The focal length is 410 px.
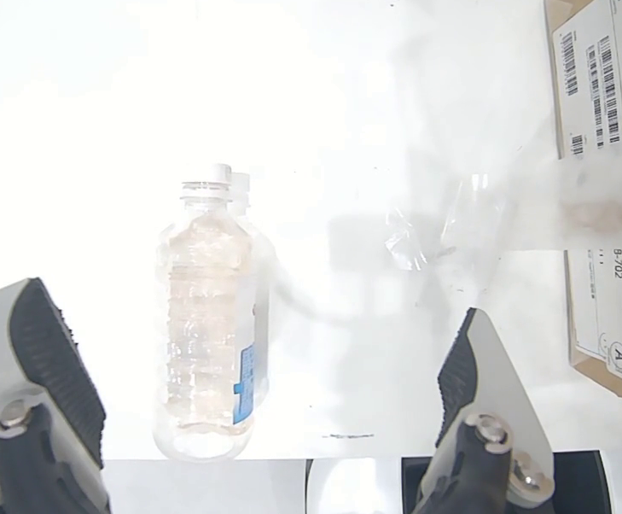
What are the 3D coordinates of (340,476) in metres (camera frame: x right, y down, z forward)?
(0.045, 0.323, 0.581)

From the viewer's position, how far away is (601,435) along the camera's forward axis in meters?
0.298

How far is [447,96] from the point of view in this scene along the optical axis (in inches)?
10.76

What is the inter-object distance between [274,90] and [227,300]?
139mm

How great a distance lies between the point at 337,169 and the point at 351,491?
1.637 ft

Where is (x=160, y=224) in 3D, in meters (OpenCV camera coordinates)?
(-0.105, -0.023, 0.280)

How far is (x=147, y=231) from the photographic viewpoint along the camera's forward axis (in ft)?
0.919

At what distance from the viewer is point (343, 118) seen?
0.273 metres

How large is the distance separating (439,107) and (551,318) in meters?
0.159

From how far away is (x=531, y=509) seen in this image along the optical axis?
0.081 meters

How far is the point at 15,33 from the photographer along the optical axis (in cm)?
26.4

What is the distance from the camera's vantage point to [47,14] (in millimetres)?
263

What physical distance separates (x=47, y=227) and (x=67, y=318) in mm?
70

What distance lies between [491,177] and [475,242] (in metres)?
0.043

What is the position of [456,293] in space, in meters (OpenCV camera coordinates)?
(0.098, 0.025, 0.287)

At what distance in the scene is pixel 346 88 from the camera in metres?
0.271

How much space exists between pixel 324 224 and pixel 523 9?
177 mm

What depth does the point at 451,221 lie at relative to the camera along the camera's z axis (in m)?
0.281
